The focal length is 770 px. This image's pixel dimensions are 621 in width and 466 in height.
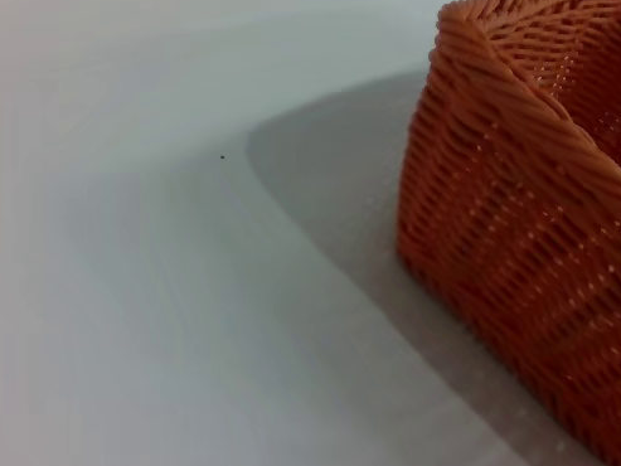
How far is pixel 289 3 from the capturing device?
0.41 meters

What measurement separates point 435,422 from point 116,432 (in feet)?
0.35

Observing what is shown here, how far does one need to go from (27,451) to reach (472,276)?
157mm

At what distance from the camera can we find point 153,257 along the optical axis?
0.24 meters

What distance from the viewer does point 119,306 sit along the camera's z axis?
0.719 feet

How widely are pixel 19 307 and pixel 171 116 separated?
0.11 meters

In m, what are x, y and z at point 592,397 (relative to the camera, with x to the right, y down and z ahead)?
(0.095, 0.055, 0.262)

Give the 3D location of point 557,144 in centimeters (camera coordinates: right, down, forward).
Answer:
(6.9, -2.5, 21.8)

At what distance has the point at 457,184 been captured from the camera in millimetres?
255

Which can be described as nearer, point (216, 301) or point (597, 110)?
point (216, 301)

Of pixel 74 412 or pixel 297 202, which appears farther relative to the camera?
pixel 297 202

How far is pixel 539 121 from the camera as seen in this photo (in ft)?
0.72

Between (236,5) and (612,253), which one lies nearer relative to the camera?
(612,253)

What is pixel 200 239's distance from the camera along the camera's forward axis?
0.834ft

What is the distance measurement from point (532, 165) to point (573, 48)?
0.20 m

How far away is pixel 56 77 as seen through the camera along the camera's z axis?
0.27 m

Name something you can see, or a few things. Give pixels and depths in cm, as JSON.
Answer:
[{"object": "basket", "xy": [553, 247], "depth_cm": 24.0}]

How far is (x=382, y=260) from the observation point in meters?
0.30
